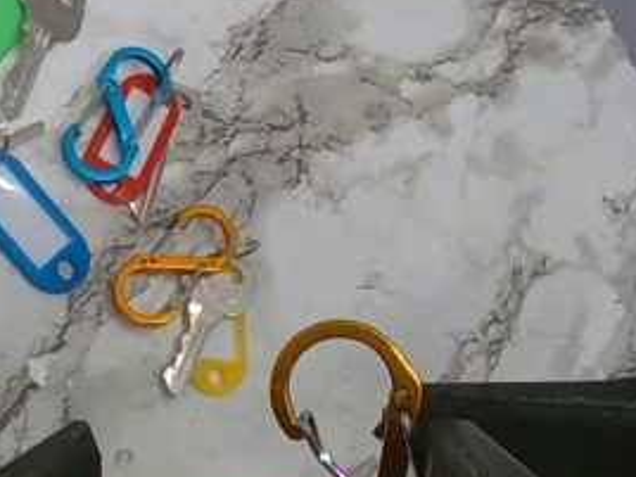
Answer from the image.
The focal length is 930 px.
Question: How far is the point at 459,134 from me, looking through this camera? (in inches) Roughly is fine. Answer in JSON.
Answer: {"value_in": 16}

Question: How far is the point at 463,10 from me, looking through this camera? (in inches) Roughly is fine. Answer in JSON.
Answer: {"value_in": 17}

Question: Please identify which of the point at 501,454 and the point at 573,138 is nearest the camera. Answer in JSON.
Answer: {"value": "point at 501,454"}

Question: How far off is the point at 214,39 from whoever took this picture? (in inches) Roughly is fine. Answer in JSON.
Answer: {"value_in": 13}

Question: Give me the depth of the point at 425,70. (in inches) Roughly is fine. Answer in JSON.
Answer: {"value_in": 16}

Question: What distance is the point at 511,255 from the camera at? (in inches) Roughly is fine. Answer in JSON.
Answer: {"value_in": 16}

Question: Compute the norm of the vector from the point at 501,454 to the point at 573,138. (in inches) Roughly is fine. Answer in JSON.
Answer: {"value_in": 14}

